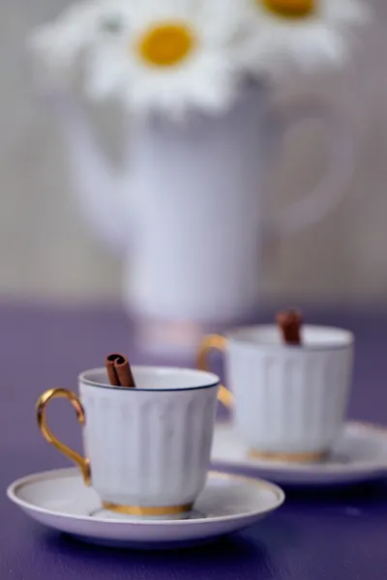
Question: teleop here, will the second white cup seen at x=285, y=389 fit between the pads at 40 mm open?
Answer: No.

Question: At what distance from the camera does the white porcelain cup seen at x=143, y=438 appear? Answer in mm.
Answer: 798

Question: Could you tell me the width of the white porcelain cup seen at x=143, y=438? Answer in mm.
Answer: 64

Question: Longest side of the saucer seen at x=127, y=532 — how long? Answer in mm.
Answer: 115

Question: The cinnamon stick in cup seen at x=119, y=371 width? Answer in mm.
Answer: 10

